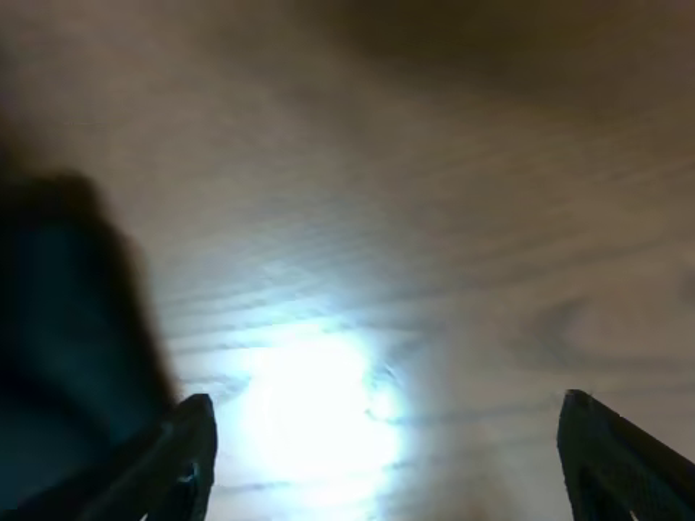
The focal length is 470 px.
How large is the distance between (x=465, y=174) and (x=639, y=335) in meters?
0.119

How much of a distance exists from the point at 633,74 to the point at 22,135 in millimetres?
257

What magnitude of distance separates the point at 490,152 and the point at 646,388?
0.146m

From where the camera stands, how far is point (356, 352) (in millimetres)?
224

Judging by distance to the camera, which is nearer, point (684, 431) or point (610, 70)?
point (610, 70)

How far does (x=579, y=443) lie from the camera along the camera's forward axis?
80 millimetres

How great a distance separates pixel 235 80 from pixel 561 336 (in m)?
0.187

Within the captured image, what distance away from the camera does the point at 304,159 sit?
0.202 m

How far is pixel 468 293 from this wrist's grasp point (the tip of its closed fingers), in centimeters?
13.2

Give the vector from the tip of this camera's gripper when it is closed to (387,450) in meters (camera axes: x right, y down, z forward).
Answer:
(0.013, 0.062, 0.142)

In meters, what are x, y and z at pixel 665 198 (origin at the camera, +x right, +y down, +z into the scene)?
(0.146, -0.028, 0.203)

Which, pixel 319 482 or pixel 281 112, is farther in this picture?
pixel 319 482

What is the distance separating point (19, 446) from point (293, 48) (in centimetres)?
22.7

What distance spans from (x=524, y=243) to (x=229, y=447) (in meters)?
0.174

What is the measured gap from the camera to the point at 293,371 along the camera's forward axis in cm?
22.7

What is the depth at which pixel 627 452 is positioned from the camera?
67mm

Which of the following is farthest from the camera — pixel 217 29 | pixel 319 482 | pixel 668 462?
pixel 319 482

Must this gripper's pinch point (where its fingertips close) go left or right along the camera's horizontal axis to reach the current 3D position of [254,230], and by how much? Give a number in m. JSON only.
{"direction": "left", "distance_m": 0.048}

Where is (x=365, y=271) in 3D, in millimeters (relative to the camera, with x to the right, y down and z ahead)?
(9, 5, 214)

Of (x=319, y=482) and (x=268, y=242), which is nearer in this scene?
(x=268, y=242)

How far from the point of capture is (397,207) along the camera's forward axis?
8.13 inches

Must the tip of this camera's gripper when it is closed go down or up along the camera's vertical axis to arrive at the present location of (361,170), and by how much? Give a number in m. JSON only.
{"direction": "up", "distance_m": 0.073}

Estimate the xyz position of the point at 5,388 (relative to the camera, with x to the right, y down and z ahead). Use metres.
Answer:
(-0.159, 0.060, 0.230)

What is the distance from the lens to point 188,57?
0.193 meters

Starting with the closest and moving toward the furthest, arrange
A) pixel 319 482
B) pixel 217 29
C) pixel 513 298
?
pixel 217 29, pixel 513 298, pixel 319 482

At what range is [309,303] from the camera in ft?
0.715

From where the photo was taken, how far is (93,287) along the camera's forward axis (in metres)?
0.218
